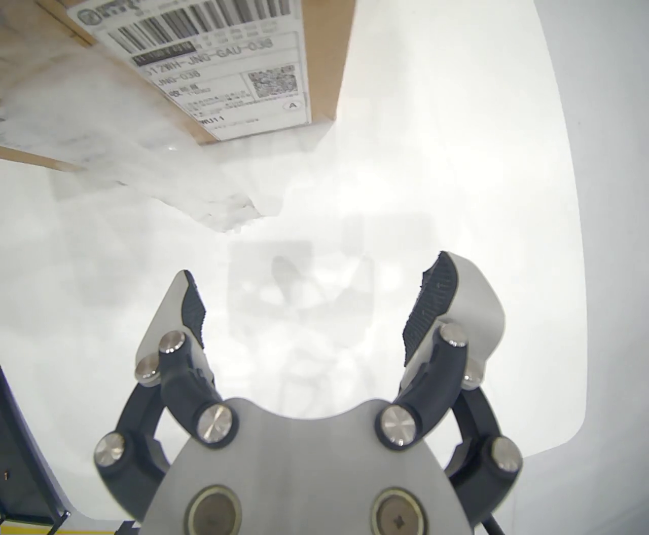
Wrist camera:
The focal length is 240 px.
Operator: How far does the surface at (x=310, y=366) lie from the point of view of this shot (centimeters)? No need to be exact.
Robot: I'd estimate 21 centimetres.
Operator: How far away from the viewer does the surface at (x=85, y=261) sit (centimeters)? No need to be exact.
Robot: 21 centimetres, roughly.
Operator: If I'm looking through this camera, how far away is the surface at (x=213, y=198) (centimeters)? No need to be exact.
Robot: Approximately 20 centimetres.
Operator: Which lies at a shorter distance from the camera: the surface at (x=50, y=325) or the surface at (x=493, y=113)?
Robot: Going with the surface at (x=493, y=113).
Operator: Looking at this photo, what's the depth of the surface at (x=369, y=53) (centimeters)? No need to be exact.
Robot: 18 centimetres, roughly.
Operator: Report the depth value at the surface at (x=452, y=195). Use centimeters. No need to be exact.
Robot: About 19 centimetres.
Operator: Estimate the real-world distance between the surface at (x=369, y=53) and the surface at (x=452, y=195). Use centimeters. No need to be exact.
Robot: roughly 13 centimetres
